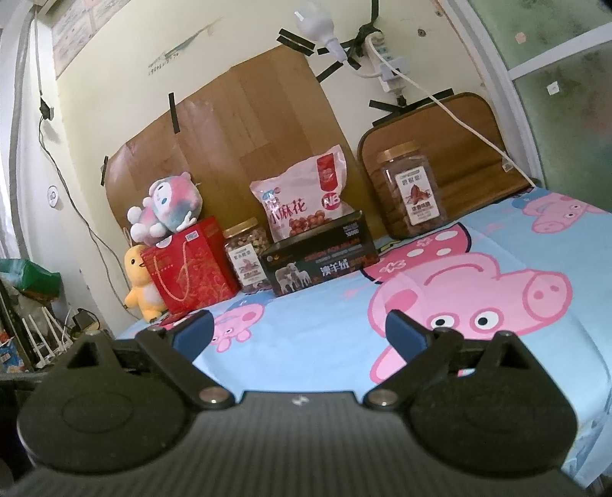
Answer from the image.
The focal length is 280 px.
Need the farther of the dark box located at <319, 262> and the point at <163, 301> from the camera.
the point at <163, 301>
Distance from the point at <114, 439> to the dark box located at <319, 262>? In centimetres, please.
roughly 46.2 centimetres
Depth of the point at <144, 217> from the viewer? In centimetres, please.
roughly 67.3 centimetres
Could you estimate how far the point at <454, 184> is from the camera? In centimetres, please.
roughly 59.1 centimetres
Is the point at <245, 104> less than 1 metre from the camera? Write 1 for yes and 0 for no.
1
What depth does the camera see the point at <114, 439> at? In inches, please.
roughly 1.4 inches
